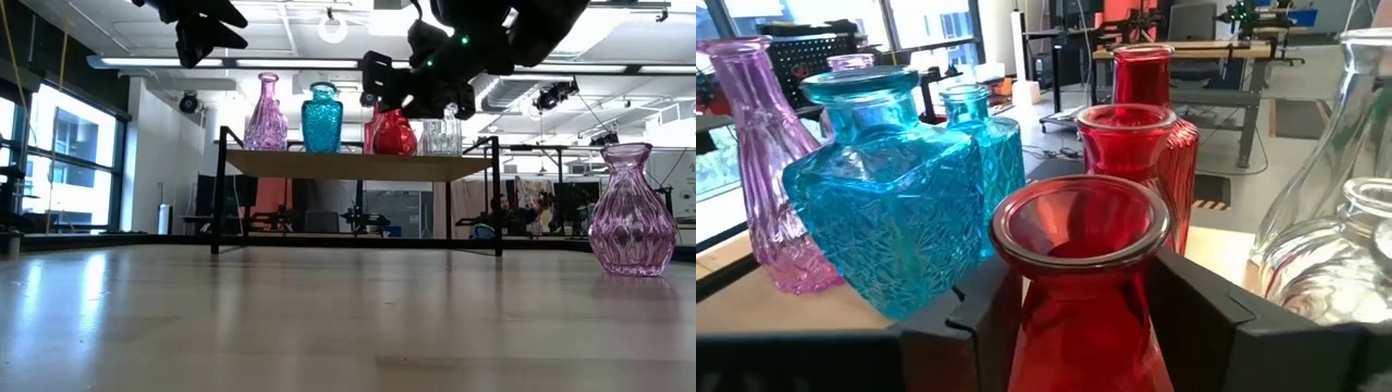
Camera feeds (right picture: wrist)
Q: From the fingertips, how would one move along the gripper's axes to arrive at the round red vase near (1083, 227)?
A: left by 0.001 m / up by 0.011 m / back by 0.003 m
